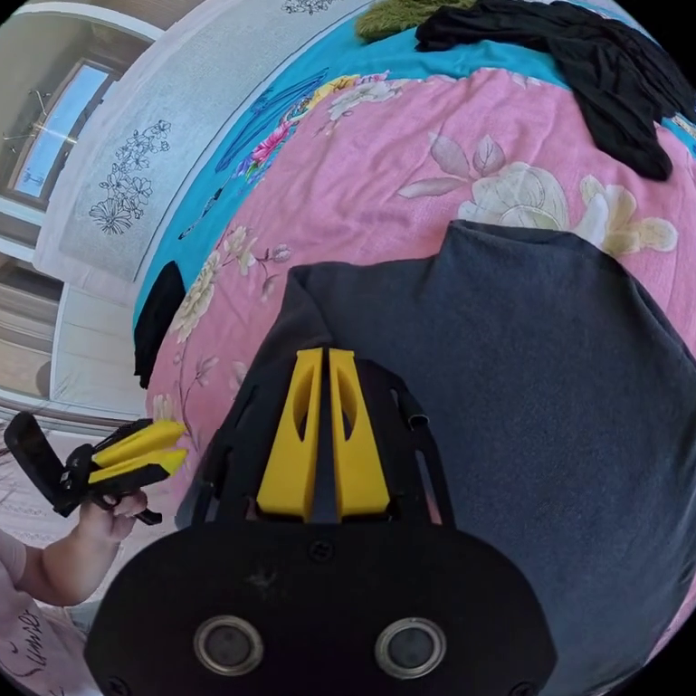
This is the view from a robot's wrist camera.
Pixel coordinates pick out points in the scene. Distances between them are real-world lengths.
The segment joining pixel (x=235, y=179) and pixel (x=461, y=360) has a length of 62.6 cm.
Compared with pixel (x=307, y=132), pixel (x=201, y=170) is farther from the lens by 31.3 cm.
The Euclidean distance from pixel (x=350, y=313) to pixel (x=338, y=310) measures 1.1 cm.
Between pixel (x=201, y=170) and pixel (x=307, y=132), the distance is 57.9 cm.
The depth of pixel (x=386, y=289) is 17.5 cm.
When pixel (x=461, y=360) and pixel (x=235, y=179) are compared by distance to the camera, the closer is pixel (x=461, y=360).
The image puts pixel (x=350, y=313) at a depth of 18.7 cm.
